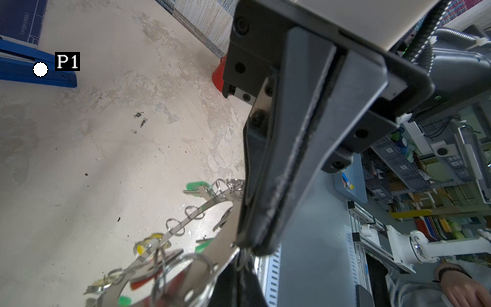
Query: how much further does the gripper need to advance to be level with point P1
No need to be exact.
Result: 9 inches
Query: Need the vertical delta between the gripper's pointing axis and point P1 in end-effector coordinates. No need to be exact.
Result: up 3 inches
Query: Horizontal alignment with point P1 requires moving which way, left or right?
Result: left
